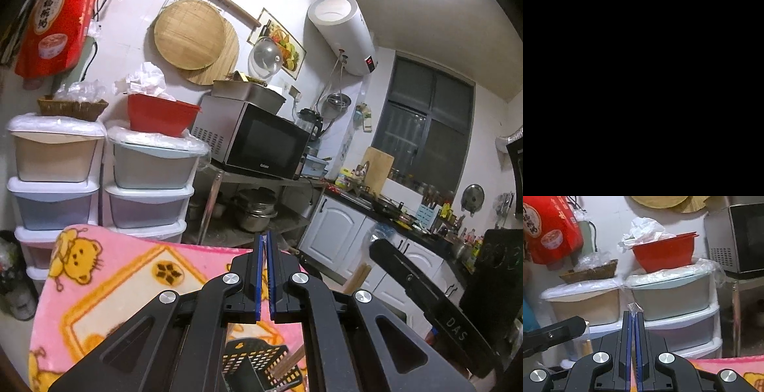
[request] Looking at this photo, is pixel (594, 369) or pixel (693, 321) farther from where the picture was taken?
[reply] pixel (693, 321)
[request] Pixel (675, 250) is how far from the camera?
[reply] roughly 734 millimeters
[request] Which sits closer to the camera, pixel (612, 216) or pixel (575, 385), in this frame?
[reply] pixel (575, 385)
